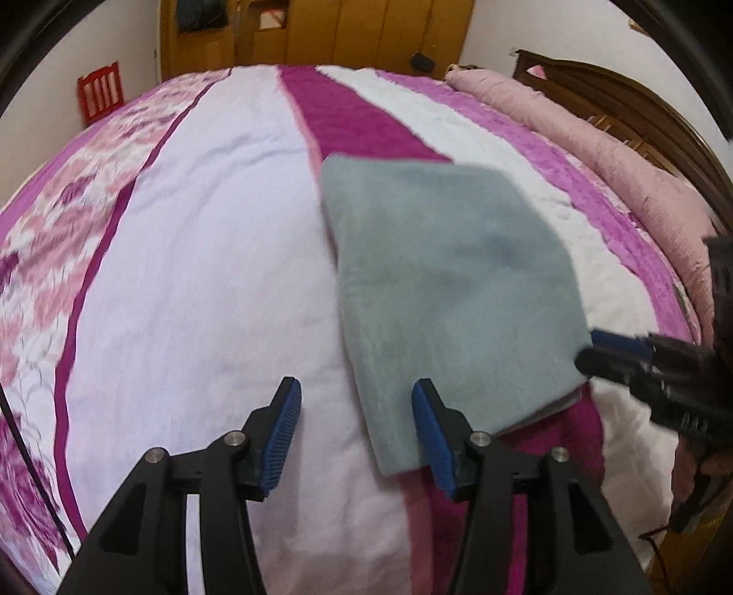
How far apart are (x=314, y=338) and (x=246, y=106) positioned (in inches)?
18.92

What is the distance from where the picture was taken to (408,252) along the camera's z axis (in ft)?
0.47

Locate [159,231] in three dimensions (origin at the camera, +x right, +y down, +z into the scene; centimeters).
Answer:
(-16.0, -6.7, 18.5)

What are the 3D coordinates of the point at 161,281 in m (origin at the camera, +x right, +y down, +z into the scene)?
(-0.132, -0.022, 0.160)

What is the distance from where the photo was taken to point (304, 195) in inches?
8.98

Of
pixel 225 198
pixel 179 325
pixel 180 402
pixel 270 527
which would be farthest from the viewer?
pixel 225 198

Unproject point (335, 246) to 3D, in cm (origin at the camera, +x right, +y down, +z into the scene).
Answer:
(-1.3, -4.7, 19.7)

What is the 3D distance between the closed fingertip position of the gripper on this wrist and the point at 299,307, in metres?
0.06

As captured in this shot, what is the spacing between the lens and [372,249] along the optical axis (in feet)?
0.47

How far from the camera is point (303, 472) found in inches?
4.60

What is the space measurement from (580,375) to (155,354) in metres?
0.26

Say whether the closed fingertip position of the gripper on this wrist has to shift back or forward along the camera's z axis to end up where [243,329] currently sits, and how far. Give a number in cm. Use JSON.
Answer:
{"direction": "forward", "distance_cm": 2.2}

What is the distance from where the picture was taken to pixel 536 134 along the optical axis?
0.73 meters

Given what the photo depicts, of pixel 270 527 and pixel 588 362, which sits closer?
pixel 270 527

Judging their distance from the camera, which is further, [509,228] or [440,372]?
[509,228]

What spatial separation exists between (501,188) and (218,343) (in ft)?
0.71

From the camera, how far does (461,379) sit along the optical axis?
0.12 meters

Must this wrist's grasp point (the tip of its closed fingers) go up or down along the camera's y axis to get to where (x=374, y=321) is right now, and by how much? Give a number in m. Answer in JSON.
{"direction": "up", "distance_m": 0.031}

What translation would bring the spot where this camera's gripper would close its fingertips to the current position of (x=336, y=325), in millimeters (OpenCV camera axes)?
(-10, -27, 32)

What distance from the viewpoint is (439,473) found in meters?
0.07

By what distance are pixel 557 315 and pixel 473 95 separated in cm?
142.9

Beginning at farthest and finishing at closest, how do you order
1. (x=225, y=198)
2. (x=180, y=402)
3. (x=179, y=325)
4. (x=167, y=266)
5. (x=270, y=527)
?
(x=225, y=198) → (x=167, y=266) → (x=179, y=325) → (x=180, y=402) → (x=270, y=527)

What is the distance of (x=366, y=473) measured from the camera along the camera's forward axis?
0.395 feet

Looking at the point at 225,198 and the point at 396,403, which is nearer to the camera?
the point at 396,403

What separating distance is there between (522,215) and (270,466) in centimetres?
20.7

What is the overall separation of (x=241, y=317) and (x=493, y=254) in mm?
154

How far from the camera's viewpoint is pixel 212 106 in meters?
0.38
